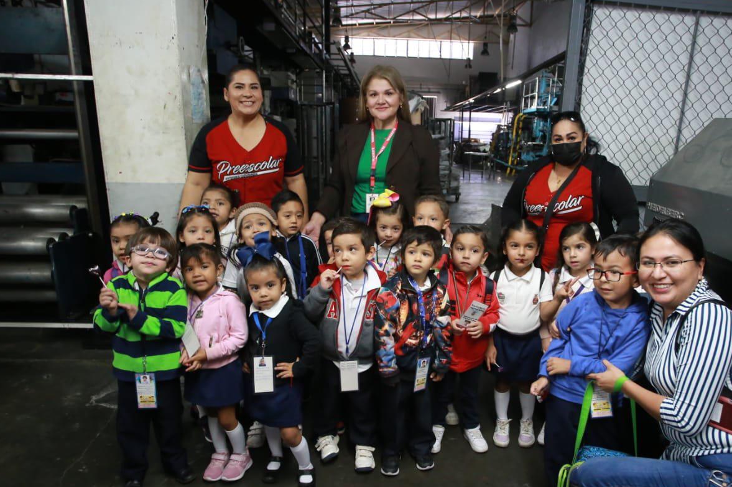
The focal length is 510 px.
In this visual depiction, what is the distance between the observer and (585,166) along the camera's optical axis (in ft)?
8.78

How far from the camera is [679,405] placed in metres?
1.46

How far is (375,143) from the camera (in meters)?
2.87

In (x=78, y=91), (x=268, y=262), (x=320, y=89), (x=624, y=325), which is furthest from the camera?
(x=320, y=89)

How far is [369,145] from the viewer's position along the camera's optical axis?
2.88m

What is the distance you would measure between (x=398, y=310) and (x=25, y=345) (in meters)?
3.20

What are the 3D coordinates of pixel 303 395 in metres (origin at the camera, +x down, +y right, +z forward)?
(0.93, -0.37, 3.09)

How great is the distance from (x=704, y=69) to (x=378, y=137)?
8.44 ft

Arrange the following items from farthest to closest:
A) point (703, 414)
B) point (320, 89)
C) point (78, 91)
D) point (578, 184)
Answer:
point (320, 89) > point (78, 91) > point (578, 184) > point (703, 414)

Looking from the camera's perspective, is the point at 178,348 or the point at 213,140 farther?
the point at 213,140

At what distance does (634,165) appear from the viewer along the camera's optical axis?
3.72 metres

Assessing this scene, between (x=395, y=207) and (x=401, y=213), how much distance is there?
0.19 feet

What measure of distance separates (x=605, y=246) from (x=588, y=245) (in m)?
0.41

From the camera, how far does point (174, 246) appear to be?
7.52 ft

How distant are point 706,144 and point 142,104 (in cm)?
354

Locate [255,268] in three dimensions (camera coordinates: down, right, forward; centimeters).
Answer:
(11, -46, 221)

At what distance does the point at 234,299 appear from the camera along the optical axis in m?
2.32

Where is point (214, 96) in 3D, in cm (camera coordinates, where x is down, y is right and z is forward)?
(-173, -178, 642)

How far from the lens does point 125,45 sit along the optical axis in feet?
12.1

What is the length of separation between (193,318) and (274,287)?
407 mm

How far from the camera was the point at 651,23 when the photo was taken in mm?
3462

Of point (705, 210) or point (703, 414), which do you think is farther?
point (705, 210)

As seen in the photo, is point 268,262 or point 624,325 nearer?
point 624,325
